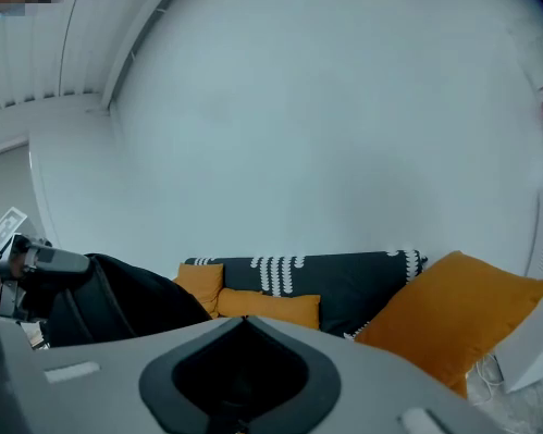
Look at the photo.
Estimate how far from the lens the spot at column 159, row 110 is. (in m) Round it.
1.02 metres
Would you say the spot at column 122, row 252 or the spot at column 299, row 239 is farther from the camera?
the spot at column 122, row 252
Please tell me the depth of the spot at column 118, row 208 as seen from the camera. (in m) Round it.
1.41 metres
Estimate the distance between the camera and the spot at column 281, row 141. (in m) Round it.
0.71 metres
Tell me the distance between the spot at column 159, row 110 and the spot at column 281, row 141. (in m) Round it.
1.09 metres
